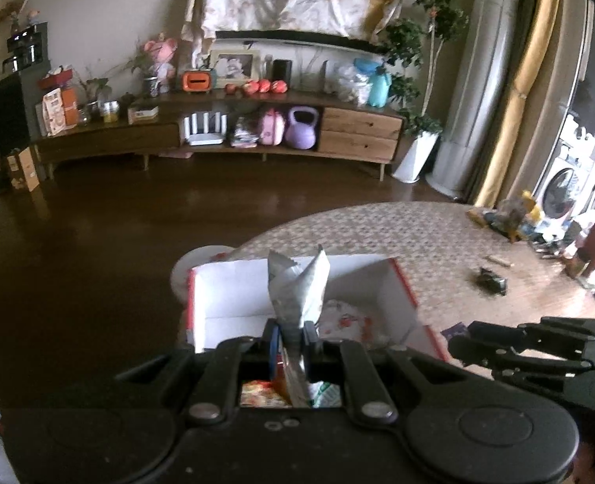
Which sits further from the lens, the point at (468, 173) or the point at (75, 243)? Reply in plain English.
The point at (468, 173), it's more distant.
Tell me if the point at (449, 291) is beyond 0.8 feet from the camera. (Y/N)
Y.
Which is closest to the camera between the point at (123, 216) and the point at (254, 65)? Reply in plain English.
Closer: the point at (123, 216)
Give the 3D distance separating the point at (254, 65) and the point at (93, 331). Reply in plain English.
That's roughly 5.6 feet.
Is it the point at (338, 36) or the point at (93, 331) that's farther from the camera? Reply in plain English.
The point at (338, 36) is the farther one.
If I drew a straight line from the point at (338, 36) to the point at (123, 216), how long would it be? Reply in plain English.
Approximately 5.3 feet.
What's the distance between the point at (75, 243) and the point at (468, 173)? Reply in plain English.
Around 8.0 feet.
